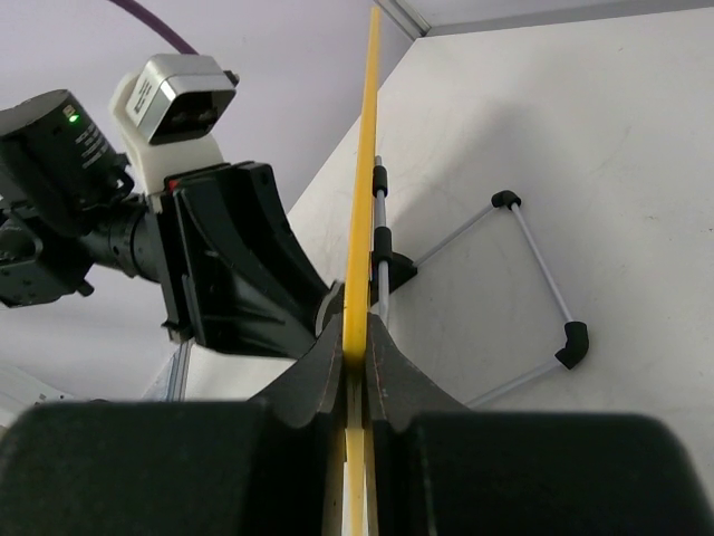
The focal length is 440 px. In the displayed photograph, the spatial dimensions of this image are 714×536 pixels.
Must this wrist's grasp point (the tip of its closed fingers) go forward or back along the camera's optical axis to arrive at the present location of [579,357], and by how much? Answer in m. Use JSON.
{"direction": "forward", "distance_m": 0.073}

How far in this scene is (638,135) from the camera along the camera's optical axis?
0.265m

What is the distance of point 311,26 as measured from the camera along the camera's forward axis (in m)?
0.710

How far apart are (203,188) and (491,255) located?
201 mm

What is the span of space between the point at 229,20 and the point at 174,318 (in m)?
0.609

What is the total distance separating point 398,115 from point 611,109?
1.147ft

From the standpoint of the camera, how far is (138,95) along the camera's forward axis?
21.1 cm

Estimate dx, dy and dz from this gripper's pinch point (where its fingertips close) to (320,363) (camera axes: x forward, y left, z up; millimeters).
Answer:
(-52, 7, -2)

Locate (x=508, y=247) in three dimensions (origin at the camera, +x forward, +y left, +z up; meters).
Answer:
(0.306, -0.106, 0.019)

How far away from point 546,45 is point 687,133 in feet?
0.685

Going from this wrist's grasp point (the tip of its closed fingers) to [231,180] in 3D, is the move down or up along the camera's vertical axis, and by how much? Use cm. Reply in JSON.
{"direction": "up", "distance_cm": 7.1}

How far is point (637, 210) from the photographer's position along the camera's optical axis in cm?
24.1

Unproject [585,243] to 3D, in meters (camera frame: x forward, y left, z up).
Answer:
(0.257, -0.135, 0.018)

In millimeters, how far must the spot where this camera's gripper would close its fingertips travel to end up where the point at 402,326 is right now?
212

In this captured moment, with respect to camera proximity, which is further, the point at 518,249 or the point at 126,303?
the point at 126,303

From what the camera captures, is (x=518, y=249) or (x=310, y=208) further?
(x=310, y=208)

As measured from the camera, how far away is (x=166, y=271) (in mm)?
238

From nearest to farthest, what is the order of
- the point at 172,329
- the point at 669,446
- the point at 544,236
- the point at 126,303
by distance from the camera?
1. the point at 669,446
2. the point at 172,329
3. the point at 544,236
4. the point at 126,303

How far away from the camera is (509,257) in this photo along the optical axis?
300 mm

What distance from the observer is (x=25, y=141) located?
0.229m

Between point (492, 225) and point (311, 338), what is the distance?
0.577 ft

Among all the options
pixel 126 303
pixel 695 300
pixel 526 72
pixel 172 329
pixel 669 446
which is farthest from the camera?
pixel 126 303

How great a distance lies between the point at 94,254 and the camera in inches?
11.44

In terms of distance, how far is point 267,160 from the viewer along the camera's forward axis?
0.790m

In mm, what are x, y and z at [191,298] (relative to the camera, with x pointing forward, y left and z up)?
(240, 92, -14)

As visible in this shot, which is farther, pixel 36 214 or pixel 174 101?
pixel 36 214

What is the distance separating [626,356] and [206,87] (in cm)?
24.2
